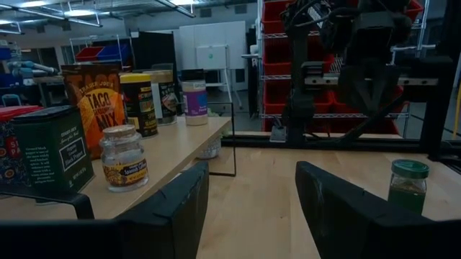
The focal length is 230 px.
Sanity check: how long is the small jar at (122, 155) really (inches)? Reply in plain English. My estimate is 2.4 inches.
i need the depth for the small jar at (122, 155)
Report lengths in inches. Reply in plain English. Somewhere near 8.4 inches.
